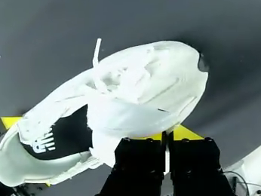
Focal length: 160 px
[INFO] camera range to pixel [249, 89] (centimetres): 18.2
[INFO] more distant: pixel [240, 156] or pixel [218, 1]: pixel [240, 156]
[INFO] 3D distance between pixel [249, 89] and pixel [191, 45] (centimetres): 11.0
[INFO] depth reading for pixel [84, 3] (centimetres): 17.7
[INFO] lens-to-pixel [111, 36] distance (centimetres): 18.4
